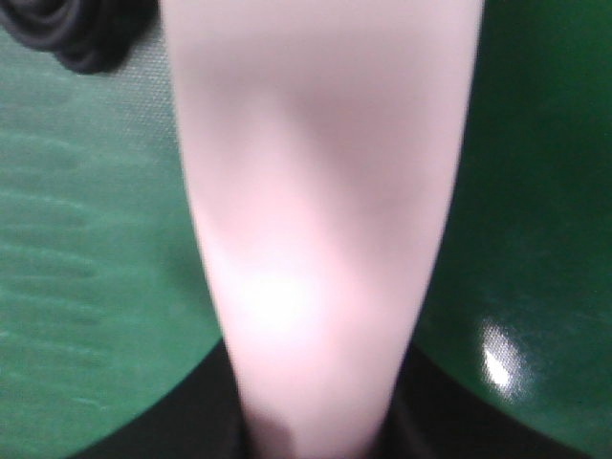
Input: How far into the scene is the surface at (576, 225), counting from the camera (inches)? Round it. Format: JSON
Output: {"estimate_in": 6}
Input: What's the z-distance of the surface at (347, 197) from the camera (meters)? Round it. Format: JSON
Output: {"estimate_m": 0.07}
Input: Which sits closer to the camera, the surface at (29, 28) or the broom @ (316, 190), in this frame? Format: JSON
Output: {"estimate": "broom @ (316, 190)"}
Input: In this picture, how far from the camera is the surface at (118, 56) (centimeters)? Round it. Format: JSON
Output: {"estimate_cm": 14}
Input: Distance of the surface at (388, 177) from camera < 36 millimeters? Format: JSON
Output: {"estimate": false}
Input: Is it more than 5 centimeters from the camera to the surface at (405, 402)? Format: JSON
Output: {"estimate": true}
